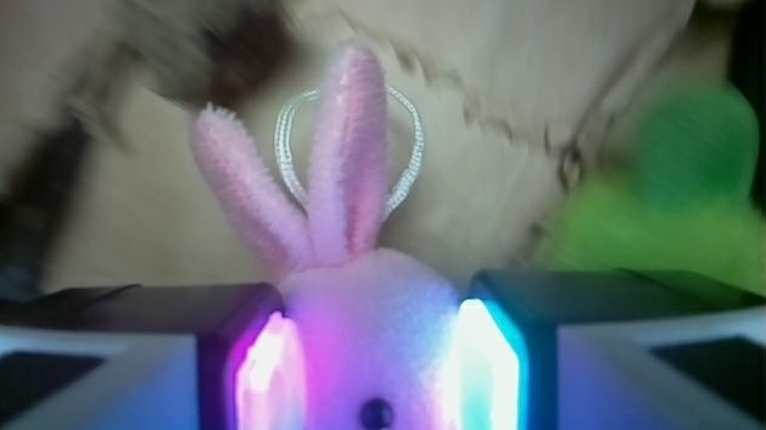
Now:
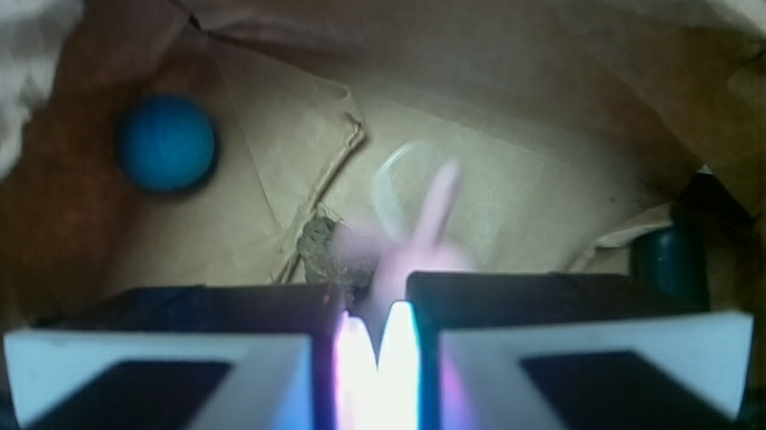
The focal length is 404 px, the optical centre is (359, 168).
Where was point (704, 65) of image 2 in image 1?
out of view
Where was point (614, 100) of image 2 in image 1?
out of view
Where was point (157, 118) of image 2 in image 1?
out of view
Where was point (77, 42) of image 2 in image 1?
out of view
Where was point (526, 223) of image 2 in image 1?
out of view
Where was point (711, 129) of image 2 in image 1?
out of view
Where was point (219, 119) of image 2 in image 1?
out of view
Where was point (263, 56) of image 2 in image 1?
out of view
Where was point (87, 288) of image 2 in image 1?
out of view
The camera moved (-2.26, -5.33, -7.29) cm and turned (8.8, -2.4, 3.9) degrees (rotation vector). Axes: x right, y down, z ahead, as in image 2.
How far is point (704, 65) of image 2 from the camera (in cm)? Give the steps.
Same point in image 1: out of view, so can't triangulate
Depth ≈ 9.6 cm
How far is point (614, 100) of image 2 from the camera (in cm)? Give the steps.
Same point in image 1: out of view, so can't triangulate
Depth ≈ 15.6 cm
